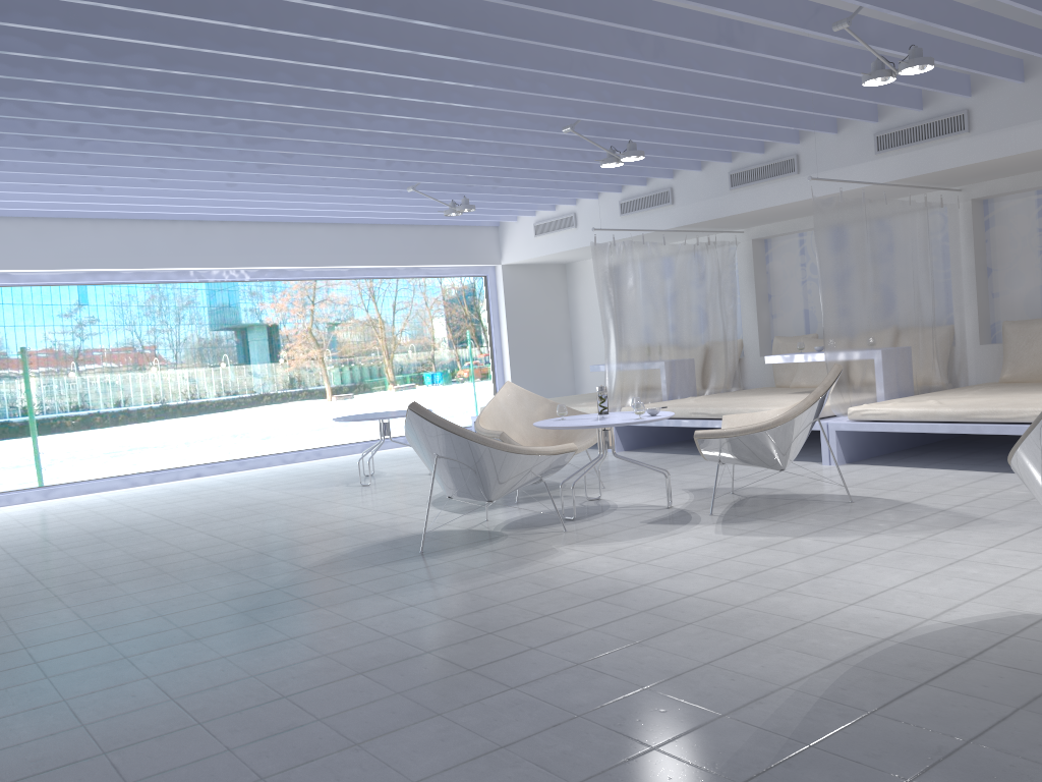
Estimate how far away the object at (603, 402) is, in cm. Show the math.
Edge pixels: (601, 384), (603, 416)
Real size ≈ 18.6 cm
Size in pixels = sqrt((603 - 601)^2 + (416 - 384)^2) = 32 px
Focal length ≈ 900 px
Depth = focal length * real size / size in pixels = 900 * 18.6 / 32 = 523.1 cm
